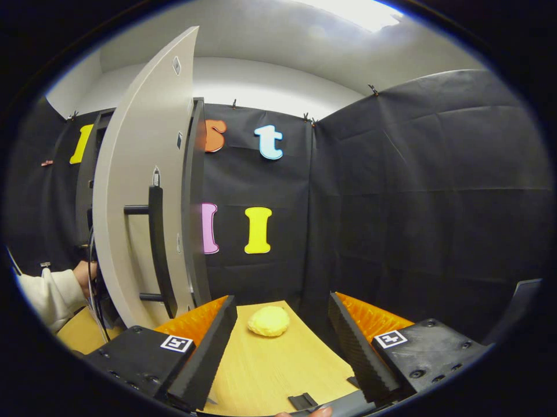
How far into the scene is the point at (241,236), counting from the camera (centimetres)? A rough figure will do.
87 cm
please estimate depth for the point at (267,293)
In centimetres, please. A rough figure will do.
90 cm
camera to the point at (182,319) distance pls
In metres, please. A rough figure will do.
0.08 m
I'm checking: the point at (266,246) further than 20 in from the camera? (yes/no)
Yes
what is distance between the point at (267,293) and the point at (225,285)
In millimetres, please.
250 mm
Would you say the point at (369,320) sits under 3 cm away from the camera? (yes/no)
No
